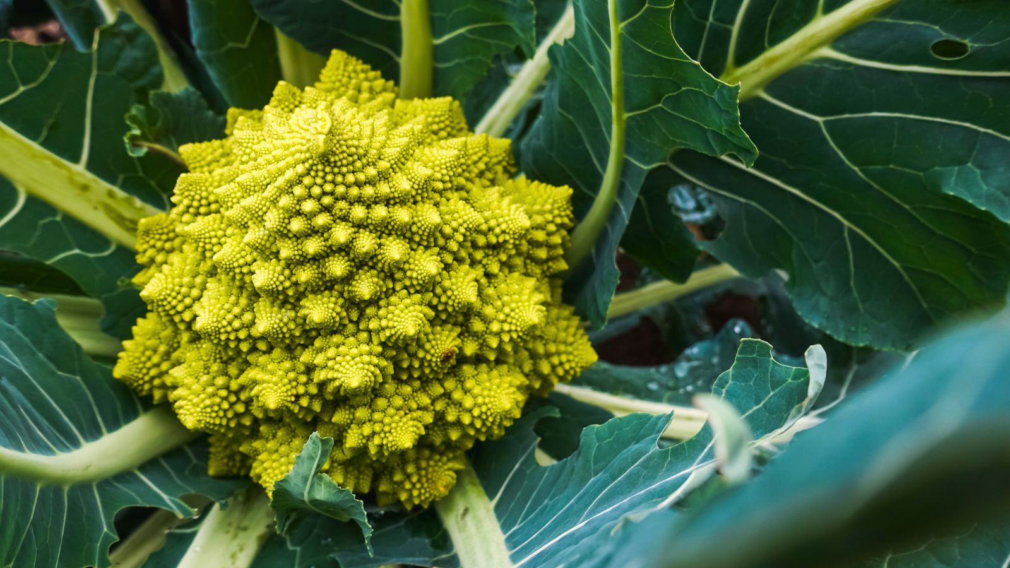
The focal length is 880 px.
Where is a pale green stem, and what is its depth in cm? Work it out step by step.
Location: (680, 420)
Edge pixels: (555, 389), (821, 421)
Size in pixels = sqrt((821 - 555)^2 + (421 - 389)^2) = 268 px
Actual size ≈ 10.5 cm
Depth = focal length * actual size / size in pixels = 880 * 10.5 / 268 = 34.5 cm
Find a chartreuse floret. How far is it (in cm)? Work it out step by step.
Location: (353, 286)
Edge pixels: (144, 298), (564, 266)
Size in pixels = sqrt((564 - 144)^2 + (298 - 266)^2) = 421 px
Actual size ≈ 13.4 cm
Depth = focal length * actual size / size in pixels = 880 * 13.4 / 421 = 28.0 cm
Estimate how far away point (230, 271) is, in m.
0.272
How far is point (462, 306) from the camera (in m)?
0.278
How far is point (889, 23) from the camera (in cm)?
26.9
